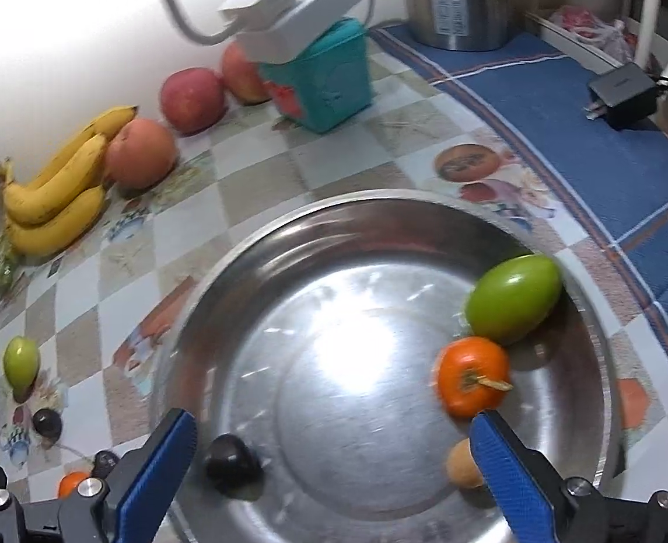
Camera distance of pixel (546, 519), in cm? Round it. Around 5 centimetres.
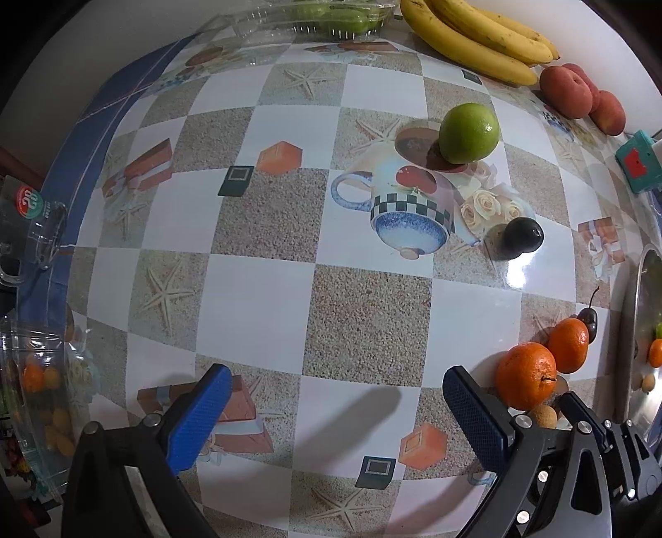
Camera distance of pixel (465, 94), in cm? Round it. Around 15 centimetres.
